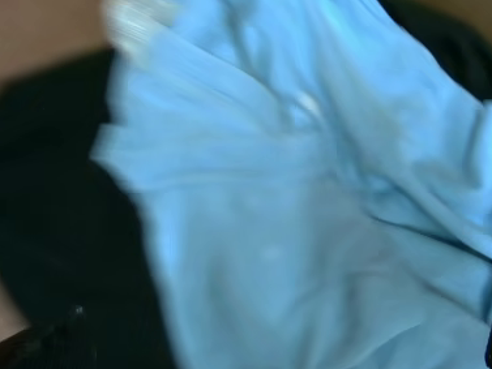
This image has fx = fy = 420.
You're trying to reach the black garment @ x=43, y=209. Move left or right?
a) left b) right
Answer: a)
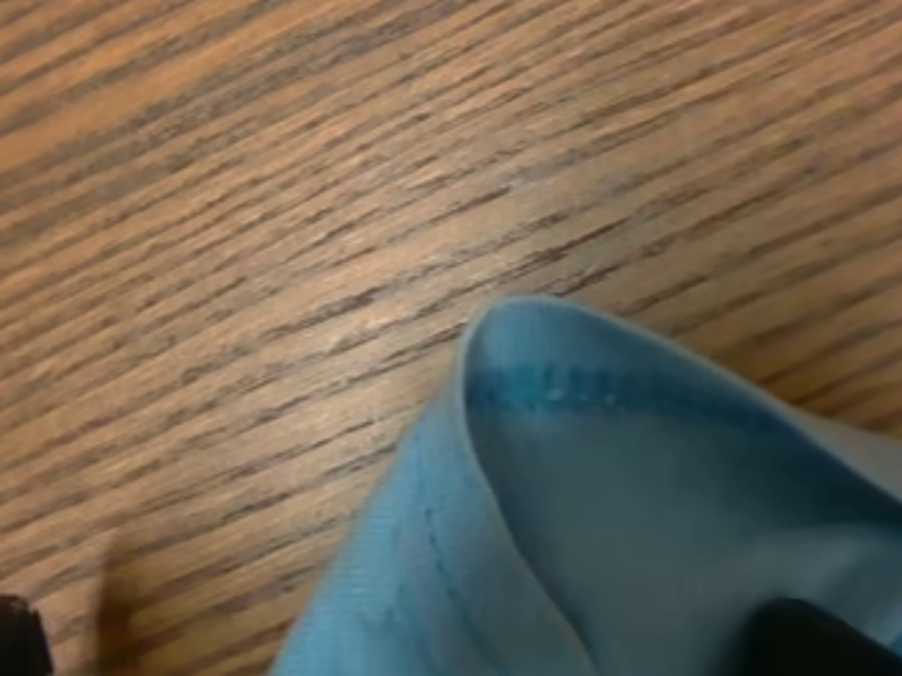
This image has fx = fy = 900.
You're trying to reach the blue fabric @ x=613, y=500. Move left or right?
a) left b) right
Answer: b)
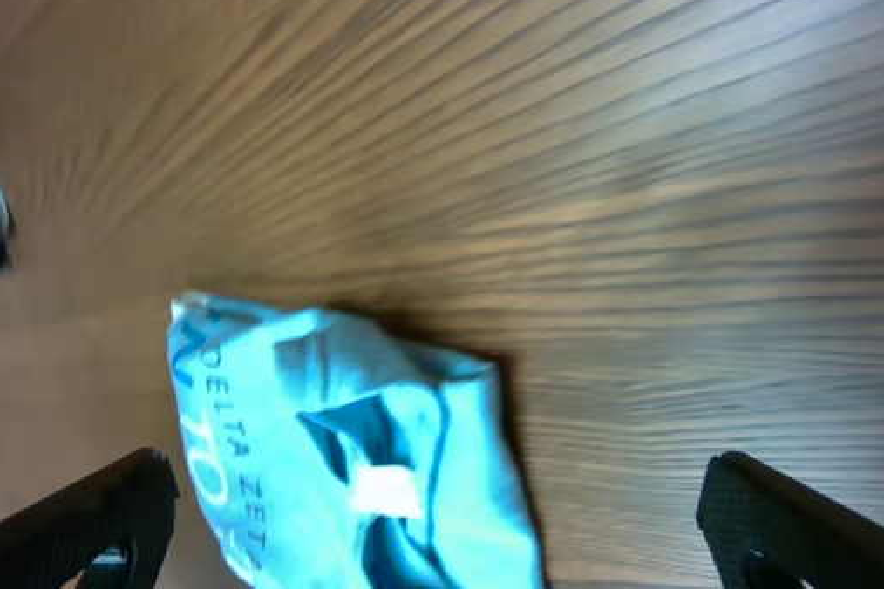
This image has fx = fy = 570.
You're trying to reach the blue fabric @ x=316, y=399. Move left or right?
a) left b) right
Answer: a)
